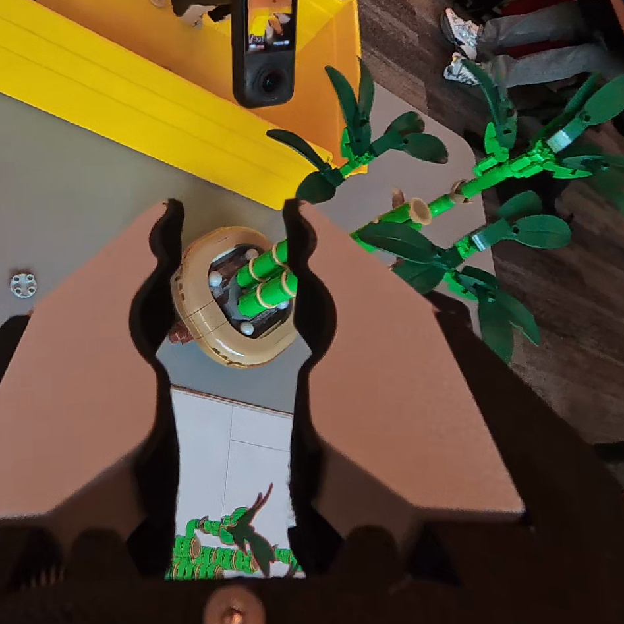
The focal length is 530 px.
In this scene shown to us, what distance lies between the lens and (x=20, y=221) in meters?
0.32

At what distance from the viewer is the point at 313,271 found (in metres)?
0.10

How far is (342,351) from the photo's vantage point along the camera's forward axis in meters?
0.09

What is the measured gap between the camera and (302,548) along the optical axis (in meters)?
0.39

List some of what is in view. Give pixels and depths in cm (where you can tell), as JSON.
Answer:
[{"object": "tan round pot", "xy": [226, 304], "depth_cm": 35.1}, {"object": "lego plant", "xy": [397, 221]}]

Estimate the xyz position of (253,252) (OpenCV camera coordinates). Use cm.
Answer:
(-4.6, -4.6, 37.7)

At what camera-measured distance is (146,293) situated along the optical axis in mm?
96

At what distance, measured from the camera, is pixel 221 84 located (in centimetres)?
47.7

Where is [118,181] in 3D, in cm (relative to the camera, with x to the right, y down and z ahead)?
(-15.0, -10.2, 37.9)

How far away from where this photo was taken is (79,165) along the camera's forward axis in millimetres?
360

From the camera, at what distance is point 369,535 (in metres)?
0.07
